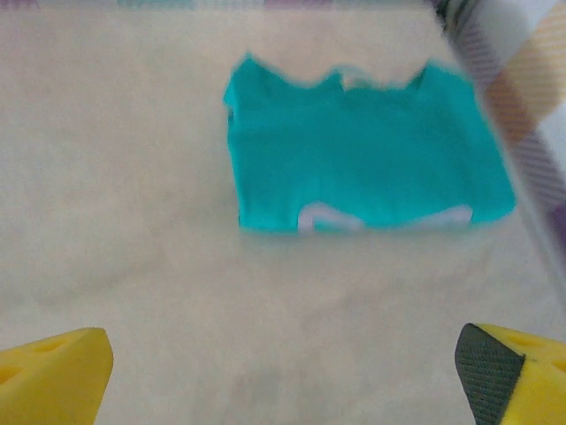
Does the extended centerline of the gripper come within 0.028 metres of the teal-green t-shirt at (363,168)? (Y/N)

N

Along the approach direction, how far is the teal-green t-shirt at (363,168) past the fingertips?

The teal-green t-shirt at (363,168) is 0.179 metres ahead.

